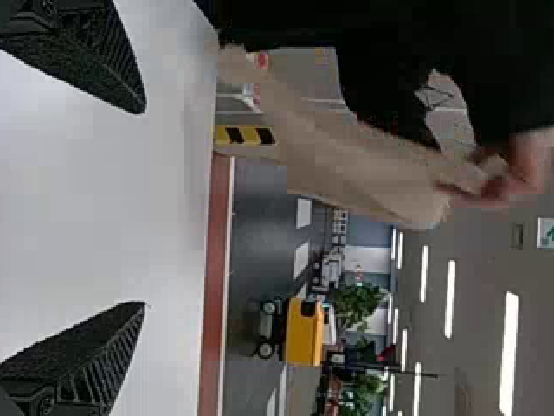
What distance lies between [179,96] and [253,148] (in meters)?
2.025

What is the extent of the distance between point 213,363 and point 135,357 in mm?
2863

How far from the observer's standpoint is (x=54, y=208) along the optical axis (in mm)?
308

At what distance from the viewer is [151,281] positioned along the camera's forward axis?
1.506 ft

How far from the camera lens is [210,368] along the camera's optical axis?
2989 mm

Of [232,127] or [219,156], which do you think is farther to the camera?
[219,156]

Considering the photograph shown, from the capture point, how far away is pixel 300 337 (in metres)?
4.123

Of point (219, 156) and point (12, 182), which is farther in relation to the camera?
point (219, 156)

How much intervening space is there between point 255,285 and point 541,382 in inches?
110.32

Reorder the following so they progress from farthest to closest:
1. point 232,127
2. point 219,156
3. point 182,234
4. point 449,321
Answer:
point 449,321 > point 219,156 > point 232,127 > point 182,234

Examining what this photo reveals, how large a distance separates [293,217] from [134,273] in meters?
5.954

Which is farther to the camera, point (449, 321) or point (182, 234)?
point (449, 321)

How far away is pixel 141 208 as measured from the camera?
0.428 m

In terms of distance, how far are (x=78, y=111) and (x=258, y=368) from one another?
4.581m

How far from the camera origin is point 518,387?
3.480 meters

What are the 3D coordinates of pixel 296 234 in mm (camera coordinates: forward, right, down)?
(6713, 365, 478)

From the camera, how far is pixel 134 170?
1.351 feet

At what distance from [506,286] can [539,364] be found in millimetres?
965

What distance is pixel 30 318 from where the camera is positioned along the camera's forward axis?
290 mm

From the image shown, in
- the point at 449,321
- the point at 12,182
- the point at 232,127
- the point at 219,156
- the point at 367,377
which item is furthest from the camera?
the point at 367,377

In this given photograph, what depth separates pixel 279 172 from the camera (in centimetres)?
507.2

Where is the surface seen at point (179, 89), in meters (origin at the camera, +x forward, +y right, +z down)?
(0.498, -0.128, -0.156)

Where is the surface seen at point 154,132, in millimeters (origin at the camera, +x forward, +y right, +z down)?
(448, -143, -89)
